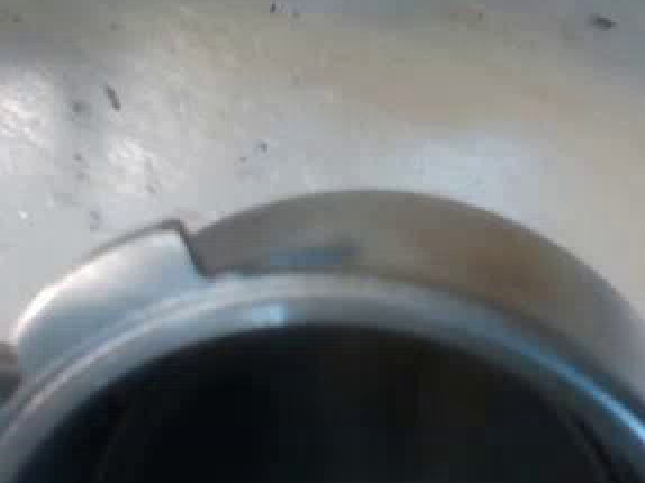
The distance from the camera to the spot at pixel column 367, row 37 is 266 millimetres.
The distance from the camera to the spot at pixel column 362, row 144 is 272 millimetres.
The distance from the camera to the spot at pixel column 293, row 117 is 272 millimetres.
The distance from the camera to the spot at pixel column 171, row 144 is 277 millimetres.
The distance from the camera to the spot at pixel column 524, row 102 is 266 millimetres.
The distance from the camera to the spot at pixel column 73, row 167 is 281 millimetres.
